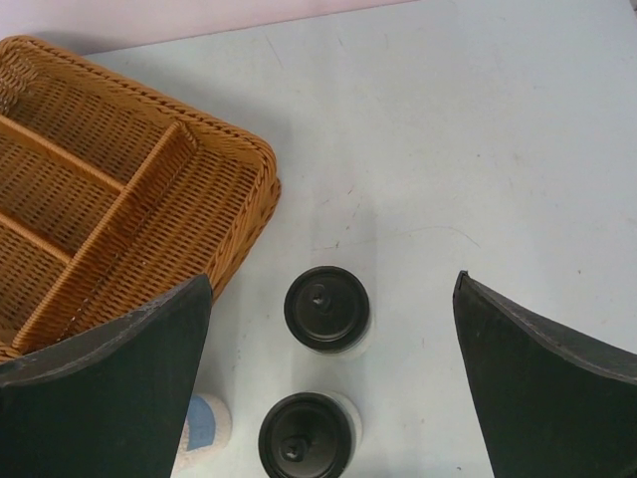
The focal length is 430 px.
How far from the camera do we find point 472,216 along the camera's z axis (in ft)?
1.40

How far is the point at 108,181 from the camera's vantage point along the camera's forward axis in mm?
430

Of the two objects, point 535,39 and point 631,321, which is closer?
point 631,321

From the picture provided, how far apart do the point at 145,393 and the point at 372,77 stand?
1.545 feet

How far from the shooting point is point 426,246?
0.42 metres

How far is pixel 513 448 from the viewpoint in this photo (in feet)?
0.33

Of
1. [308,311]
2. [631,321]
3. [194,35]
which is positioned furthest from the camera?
[194,35]

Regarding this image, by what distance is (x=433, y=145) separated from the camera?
458 millimetres

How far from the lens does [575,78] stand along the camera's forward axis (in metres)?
0.46

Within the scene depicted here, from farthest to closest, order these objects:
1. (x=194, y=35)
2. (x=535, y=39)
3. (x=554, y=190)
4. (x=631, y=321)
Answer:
1. (x=194, y=35)
2. (x=535, y=39)
3. (x=554, y=190)
4. (x=631, y=321)

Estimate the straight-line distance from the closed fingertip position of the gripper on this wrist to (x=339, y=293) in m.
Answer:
0.16

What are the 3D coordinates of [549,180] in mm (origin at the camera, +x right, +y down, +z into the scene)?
(235, -59, 426)

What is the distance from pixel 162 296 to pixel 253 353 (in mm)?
306

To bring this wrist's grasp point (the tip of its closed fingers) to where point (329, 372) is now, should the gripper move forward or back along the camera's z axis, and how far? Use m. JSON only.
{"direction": "forward", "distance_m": 0.247}

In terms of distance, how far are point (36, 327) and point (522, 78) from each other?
1.819 feet

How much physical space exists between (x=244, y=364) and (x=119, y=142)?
0.982ft

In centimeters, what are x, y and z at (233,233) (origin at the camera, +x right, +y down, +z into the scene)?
(-7.6, -0.5, 39.1)

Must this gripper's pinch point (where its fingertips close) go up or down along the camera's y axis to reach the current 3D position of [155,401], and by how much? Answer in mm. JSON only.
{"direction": "down", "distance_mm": 22}

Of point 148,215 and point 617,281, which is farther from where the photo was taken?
point 148,215

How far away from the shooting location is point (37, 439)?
63mm

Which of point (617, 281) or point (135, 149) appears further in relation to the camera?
point (135, 149)

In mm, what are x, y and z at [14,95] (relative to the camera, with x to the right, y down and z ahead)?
(-379, -180, 545)

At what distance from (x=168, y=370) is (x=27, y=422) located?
0.05 meters

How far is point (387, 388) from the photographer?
384 mm

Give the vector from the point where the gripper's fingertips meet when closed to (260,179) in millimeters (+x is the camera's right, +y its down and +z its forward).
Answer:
(-58, -72, 254)

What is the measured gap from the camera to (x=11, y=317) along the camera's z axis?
0.45 meters

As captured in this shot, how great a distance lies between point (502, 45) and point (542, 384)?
50.5cm
